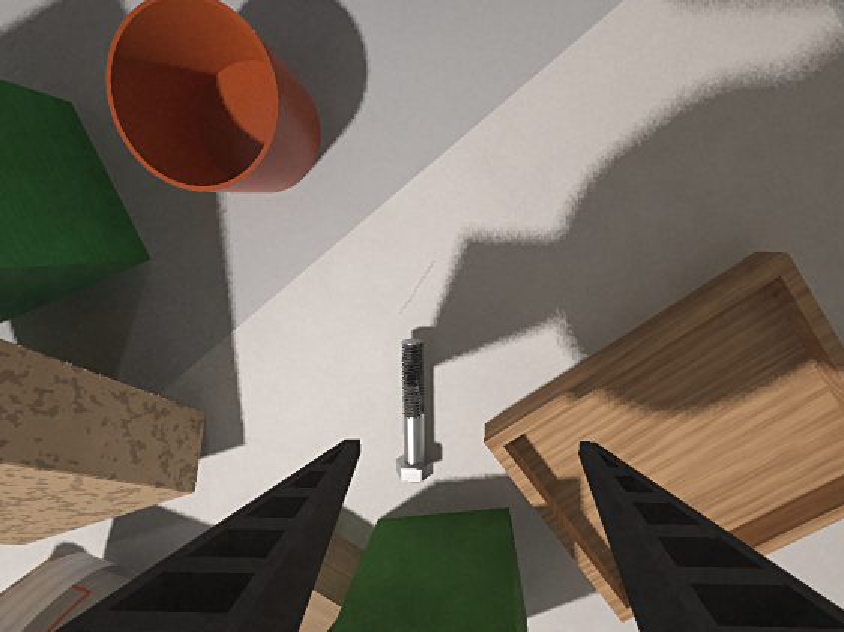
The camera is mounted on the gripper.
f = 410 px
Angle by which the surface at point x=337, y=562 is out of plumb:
0°
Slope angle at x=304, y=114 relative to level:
84°
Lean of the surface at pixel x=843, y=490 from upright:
0°
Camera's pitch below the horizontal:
76°
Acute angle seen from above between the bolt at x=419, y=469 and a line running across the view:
89°
